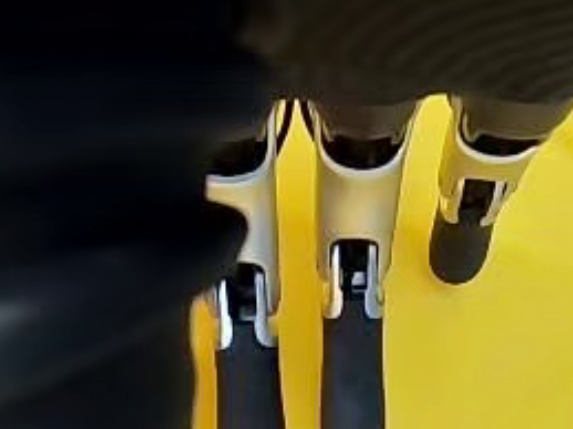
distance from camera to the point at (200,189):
59 mm.
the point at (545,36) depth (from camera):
76 mm.
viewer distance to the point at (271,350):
136 mm.
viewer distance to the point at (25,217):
47 mm.
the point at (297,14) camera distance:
68 mm.
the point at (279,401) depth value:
135 mm.
